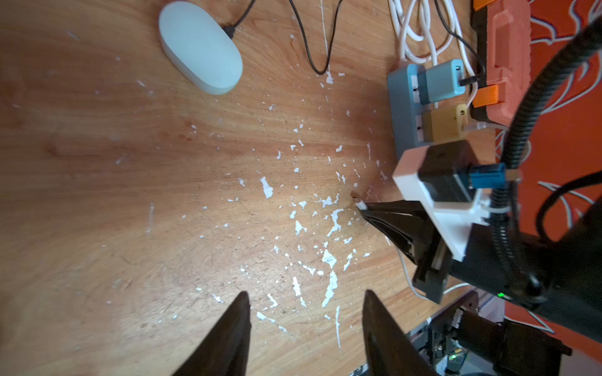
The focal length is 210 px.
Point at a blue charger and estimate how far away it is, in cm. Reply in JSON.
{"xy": [441, 83], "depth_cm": 26.4}
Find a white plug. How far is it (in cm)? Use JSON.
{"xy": [358, 204], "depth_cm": 26.7}
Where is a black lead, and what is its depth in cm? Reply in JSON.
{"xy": [307, 49], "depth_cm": 21.8}
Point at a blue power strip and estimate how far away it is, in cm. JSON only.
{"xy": [402, 107], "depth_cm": 29.2}
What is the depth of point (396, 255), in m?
0.32
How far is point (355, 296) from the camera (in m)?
0.27
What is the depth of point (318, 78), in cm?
23.7
